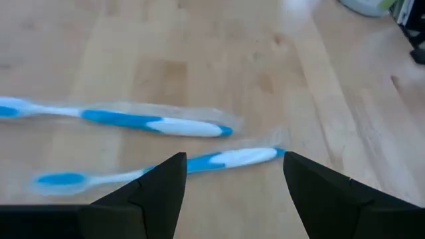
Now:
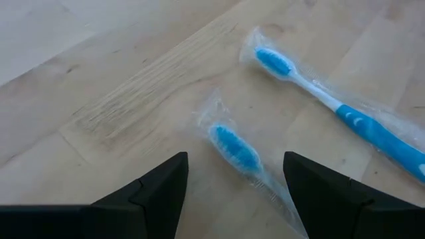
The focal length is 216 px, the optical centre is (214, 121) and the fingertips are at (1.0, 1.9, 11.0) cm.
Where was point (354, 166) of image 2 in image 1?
[112, 149]
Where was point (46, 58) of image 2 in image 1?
out of view
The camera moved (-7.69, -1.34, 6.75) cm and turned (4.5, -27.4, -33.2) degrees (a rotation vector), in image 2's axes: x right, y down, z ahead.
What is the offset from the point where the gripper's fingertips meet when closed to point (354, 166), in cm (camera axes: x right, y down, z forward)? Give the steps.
Same point in image 1: (112, 149)
Lens distortion: small
Corrected for the turn = (112, 149) rotated by (-4.5, 27.4, 33.2) degrees = (213, 135)
Shift in x = 213 - 354 = -141 px
Pixels from centre = 213 - 214 = -1 px
Depth = (focal length · move right - pixels from centre · move ahead) / shift = (216 · (-7.69) - (-1) · 6.75) / (-141) = (-1661.04 - (-6.75)) / (-141) = -1654.29 / (-141) = 11.7 cm
Right of the camera = (x - centre x) · depth / focal length = (354 - 214) · 11.7 / 216 = 7.6 cm
Down from the camera = (y - centre y) · depth / focal length = (166 - 121) · 11.7 / 216 = 2.4 cm
From the fingertips = (right, down, depth) - fingertips = (7.6, 2.4, 11.7) - (1.0, 1.9, 11.0) = (6.6, 0.5, 0.7) cm
Between the fingers? no
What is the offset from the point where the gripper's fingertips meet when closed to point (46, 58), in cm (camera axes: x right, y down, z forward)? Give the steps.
Same point in image 1: out of view, so can't triangulate
Depth by eye ≈ 13.2 cm
Right of the camera = (x - centre x) · depth / focal length = (46 - 214) · 13.2 / 216 = -10.3 cm
Down from the camera = (y - centre y) · depth / focal length = (58 - 121) · 13.2 / 216 = -3.8 cm
From the fingertips = (right, down, depth) - fingertips = (-10.3, -3.8, 13.2) - (1.0, 1.9, 11.0) = (-11.3, -5.7, 2.2) cm
Between the fingers? no
